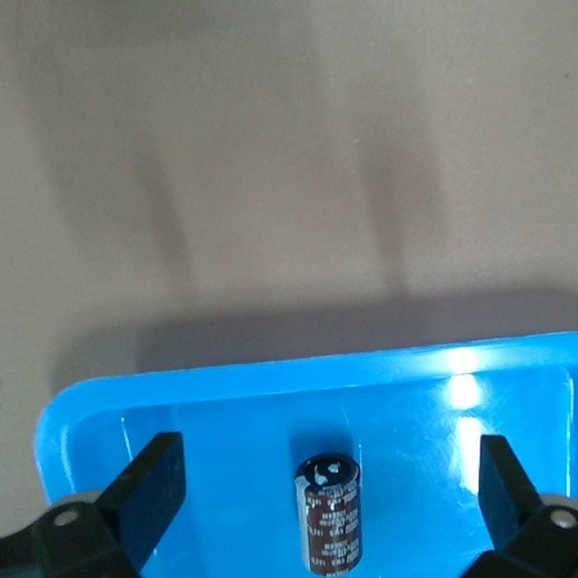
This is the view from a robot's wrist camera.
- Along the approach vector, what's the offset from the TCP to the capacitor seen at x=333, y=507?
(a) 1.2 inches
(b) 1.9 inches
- b
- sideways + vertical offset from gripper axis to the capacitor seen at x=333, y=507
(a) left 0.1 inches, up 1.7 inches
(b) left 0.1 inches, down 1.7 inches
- b
